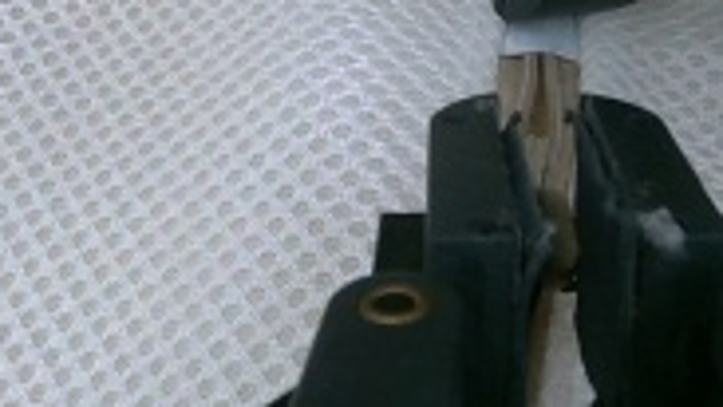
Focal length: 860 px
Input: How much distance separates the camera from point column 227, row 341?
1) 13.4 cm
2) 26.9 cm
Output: 1) 13.4 cm
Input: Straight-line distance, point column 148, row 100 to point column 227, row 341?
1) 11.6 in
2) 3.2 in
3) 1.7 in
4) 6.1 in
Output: 3) 1.7 in
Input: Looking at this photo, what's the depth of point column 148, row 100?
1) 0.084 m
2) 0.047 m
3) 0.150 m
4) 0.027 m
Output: 3) 0.150 m
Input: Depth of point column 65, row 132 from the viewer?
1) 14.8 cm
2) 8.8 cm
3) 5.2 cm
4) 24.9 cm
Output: 1) 14.8 cm
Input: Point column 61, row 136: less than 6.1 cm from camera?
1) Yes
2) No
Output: 2) No
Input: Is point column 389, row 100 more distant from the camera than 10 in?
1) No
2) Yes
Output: 1) No
